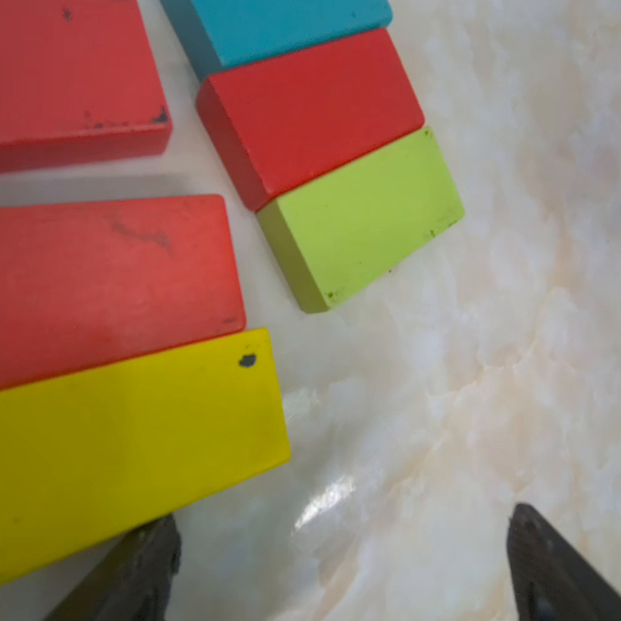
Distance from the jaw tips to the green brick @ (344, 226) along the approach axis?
3.8 cm or so.

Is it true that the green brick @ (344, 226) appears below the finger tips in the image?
No.

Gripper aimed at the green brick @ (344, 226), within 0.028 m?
No.

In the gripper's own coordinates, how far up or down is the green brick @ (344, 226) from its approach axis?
It's 5.3 cm up in the gripper's frame.

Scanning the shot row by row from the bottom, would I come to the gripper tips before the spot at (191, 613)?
No.

